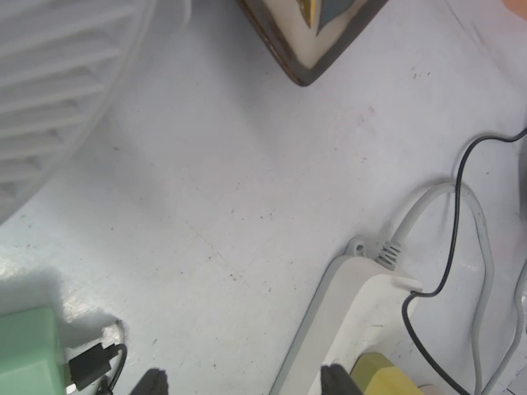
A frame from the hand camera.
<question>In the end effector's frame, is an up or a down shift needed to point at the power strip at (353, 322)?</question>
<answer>down</answer>
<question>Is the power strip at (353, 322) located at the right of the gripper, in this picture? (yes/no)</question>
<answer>yes</answer>
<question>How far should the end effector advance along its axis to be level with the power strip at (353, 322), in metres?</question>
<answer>0.082 meters</answer>
